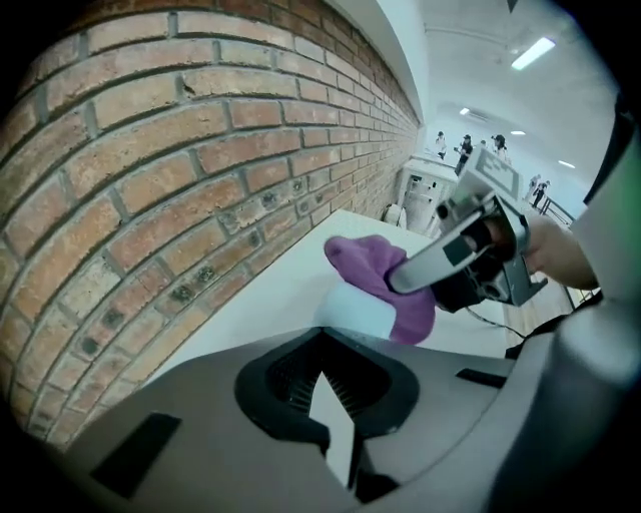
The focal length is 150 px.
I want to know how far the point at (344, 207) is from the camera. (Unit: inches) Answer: Depth: 25.5 in.
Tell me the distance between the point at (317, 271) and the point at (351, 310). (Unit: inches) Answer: It comes to 10.4 in.
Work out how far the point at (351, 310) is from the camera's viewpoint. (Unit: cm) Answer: About 11.8 cm from the camera.
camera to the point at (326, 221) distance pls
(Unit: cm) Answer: 53.1 cm.
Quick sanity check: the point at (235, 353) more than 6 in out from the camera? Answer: Nope.
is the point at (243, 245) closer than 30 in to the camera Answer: Yep.
